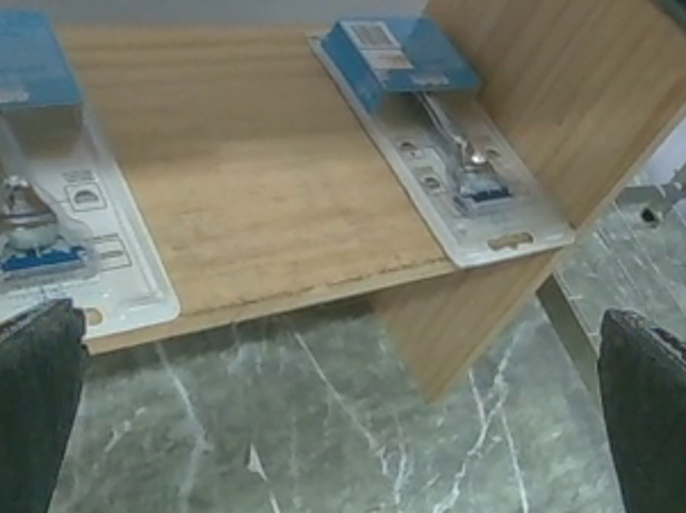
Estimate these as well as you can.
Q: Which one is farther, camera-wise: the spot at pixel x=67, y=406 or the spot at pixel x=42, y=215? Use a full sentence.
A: Checking the spot at pixel x=67, y=406 against the spot at pixel x=42, y=215, the farther from the camera turns out to be the spot at pixel x=42, y=215.
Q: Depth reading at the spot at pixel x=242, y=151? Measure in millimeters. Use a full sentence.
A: The spot at pixel x=242, y=151 is at a depth of 489 millimetres.
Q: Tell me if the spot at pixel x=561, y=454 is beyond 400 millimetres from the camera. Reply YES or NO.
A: YES
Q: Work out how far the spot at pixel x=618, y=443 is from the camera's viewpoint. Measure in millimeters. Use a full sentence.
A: By my estimate, the spot at pixel x=618, y=443 is 135 millimetres from the camera.
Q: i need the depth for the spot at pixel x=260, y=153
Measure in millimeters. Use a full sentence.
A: The spot at pixel x=260, y=153 sits 493 millimetres from the camera.
